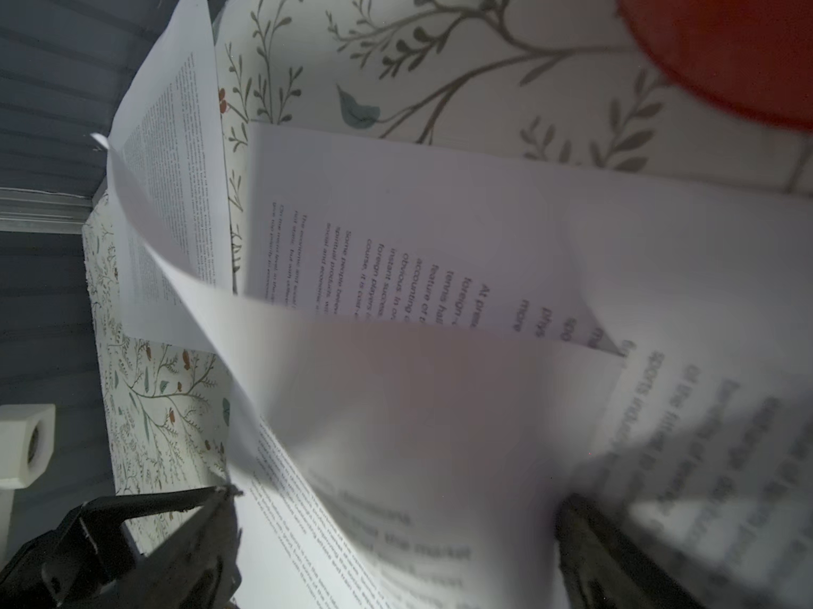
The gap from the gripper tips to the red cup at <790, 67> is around 11.8 cm.
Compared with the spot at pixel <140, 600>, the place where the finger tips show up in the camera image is higher.
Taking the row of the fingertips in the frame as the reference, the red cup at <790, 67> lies above it.
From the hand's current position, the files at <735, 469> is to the right.
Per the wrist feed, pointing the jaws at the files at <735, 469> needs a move up.
